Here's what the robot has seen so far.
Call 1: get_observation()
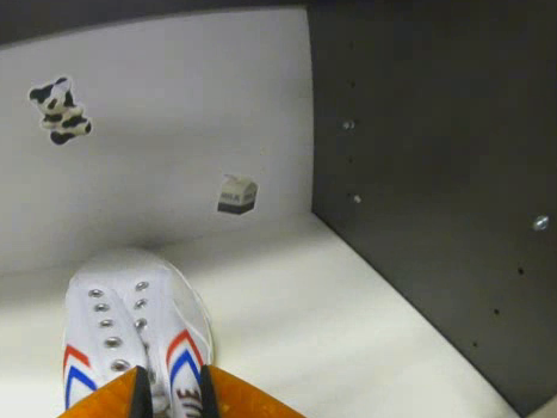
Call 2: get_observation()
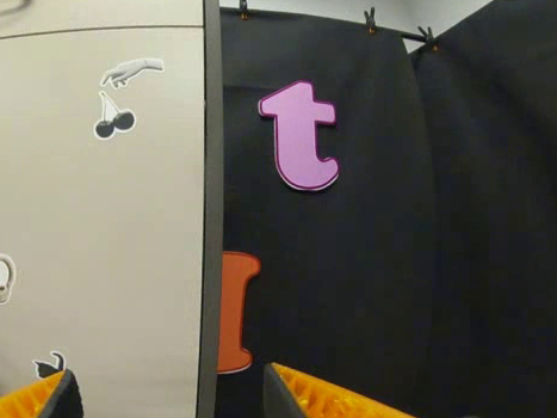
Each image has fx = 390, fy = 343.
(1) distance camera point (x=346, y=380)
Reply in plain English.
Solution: As far as I can tell, point (x=346, y=380) is 741 mm from the camera.
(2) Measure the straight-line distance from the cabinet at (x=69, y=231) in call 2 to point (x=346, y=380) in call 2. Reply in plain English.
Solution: The distance from the cabinet at (x=69, y=231) in call 2 to point (x=346, y=380) in call 2 is 693 mm.
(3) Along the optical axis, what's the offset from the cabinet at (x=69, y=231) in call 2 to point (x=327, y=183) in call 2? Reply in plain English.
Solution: Along the optical axis, point (x=327, y=183) in call 2 lies beyond the cabinet at (x=69, y=231) in call 2 by 499 mm.
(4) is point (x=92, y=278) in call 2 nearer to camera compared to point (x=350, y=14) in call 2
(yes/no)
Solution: yes
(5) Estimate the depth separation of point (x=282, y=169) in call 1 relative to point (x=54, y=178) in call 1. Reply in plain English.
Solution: The range offset of point (x=282, y=169) in call 1 beyond point (x=54, y=178) in call 1 is 86 mm.
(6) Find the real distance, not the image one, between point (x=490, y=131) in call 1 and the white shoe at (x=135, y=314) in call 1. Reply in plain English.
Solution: Measured in 3D, the distance from point (x=490, y=131) in call 1 to the white shoe at (x=135, y=314) in call 1 is 209 mm.
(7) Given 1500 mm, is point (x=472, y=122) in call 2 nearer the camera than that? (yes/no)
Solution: yes
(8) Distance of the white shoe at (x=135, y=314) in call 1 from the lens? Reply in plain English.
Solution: As far as I can tell, the white shoe at (x=135, y=314) in call 1 is 189 mm from the camera.
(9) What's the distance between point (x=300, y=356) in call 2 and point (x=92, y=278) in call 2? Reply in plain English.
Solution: Taking depth into account, point (x=300, y=356) in call 2 and point (x=92, y=278) in call 2 are 555 mm apart.
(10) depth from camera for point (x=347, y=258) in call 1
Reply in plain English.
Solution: The scene depth at point (x=347, y=258) in call 1 is 303 mm.
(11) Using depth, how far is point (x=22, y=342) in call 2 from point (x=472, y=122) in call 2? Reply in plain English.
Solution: Point (x=22, y=342) in call 2 and point (x=472, y=122) in call 2 sit about 958 mm from each other.
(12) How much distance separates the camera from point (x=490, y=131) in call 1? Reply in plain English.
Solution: Point (x=490, y=131) in call 1 lies at roughly 156 mm from the camera.
